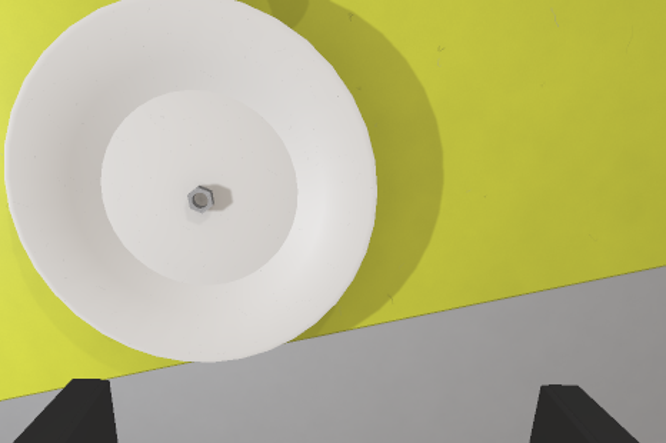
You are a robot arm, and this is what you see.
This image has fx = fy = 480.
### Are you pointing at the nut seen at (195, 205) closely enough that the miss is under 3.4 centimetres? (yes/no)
no

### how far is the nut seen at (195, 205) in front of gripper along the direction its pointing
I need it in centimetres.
about 17.6 centimetres

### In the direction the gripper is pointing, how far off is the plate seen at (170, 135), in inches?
about 7.1 inches

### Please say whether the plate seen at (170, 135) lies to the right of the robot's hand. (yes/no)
no

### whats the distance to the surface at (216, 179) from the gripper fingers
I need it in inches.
about 7.5 inches

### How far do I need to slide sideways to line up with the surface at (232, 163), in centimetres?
left by 4.4 centimetres

